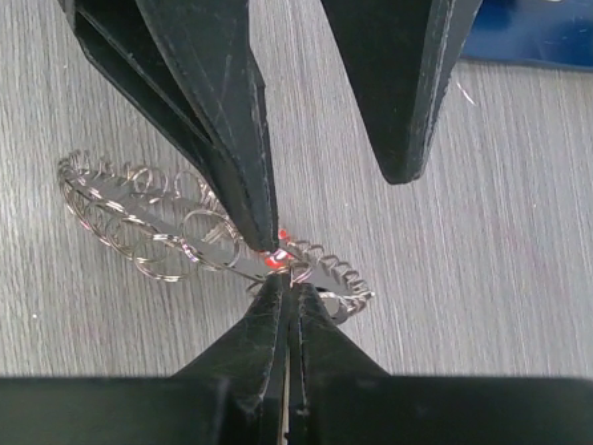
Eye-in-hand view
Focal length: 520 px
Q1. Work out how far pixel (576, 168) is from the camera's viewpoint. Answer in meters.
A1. 0.455 meters.

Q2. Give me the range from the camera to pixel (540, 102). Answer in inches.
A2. 17.4 inches.

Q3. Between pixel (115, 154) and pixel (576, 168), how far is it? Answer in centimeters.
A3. 38.6 centimeters.

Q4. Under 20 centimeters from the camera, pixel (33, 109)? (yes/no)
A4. No.

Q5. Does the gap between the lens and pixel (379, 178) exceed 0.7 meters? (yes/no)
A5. No.

